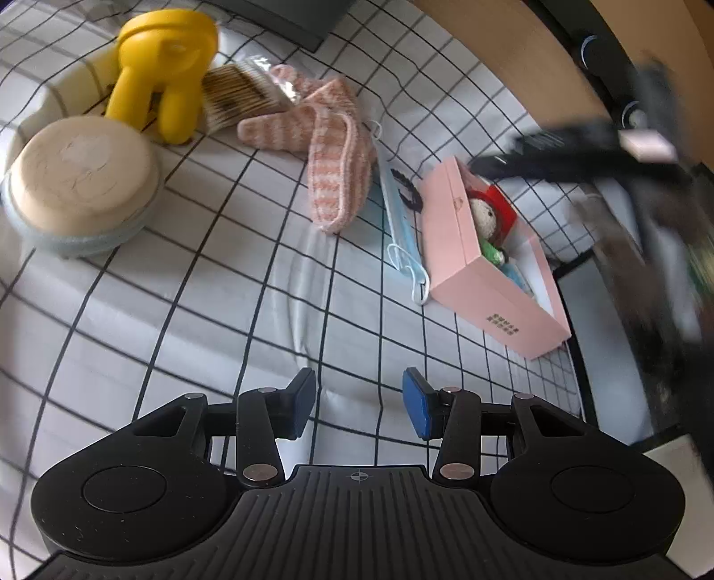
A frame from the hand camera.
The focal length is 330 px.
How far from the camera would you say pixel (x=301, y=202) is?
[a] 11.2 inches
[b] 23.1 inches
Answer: a
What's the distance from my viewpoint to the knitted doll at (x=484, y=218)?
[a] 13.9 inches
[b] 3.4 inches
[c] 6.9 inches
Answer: a
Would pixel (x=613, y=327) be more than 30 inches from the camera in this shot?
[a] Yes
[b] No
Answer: b
